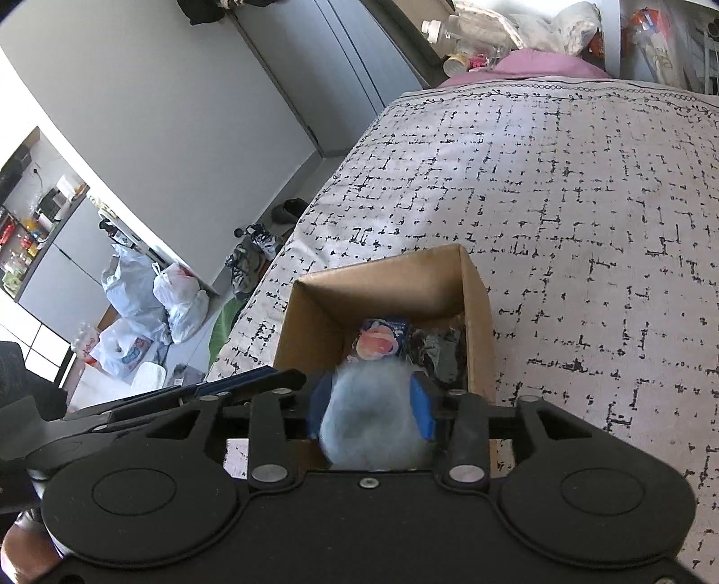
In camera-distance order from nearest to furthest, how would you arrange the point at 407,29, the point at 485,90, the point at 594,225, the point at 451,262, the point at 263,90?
the point at 451,262, the point at 594,225, the point at 485,90, the point at 407,29, the point at 263,90

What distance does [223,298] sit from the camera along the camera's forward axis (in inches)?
52.68

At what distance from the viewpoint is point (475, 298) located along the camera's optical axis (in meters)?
0.22

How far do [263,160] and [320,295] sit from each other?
1.36m

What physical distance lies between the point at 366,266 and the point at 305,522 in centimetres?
23.2

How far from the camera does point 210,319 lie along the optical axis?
130.3 centimetres

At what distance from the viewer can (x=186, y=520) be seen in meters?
0.04

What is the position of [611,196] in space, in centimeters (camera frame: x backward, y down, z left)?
(-28.6, -10.9, -26.6)

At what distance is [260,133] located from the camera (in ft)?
4.52

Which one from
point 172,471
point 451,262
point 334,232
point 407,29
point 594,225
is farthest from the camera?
point 407,29

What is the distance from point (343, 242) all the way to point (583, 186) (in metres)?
0.31

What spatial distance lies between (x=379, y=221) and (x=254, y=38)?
1.41 metres

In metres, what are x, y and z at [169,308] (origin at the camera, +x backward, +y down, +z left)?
(-1.257, 0.052, 0.855)

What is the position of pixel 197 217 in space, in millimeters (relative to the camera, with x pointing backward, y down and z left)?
(-1224, -324, 701)

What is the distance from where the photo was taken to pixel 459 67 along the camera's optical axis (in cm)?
68.3

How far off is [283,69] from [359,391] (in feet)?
5.21

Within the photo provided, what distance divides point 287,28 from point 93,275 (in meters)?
1.95

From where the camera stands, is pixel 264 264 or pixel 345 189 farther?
pixel 264 264

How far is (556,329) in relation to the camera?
251mm

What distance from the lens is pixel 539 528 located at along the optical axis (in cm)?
3.9

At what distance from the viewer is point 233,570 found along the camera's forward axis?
0.106 ft

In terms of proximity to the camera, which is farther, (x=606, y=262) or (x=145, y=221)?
(x=145, y=221)
